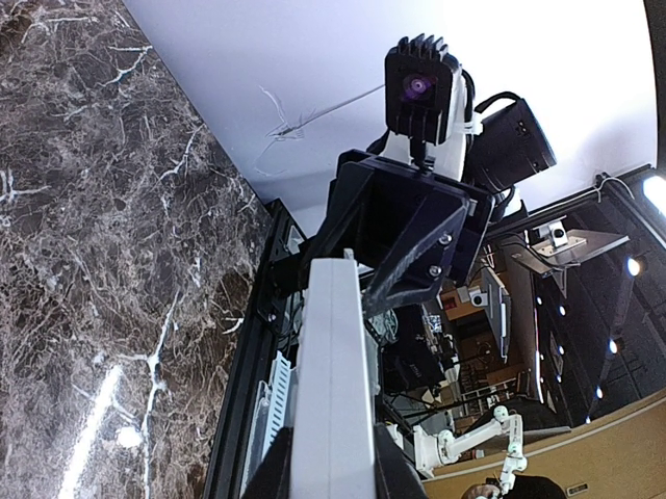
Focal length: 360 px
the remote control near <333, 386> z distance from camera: 91 millimeters
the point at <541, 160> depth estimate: 215 millimeters
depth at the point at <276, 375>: 519 millimeters
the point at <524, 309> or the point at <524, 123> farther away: The point at <524, 309>
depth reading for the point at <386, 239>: 224 millimeters
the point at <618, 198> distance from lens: 600 millimeters
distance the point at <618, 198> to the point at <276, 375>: 794 millimeters
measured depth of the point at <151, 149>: 435 millimeters
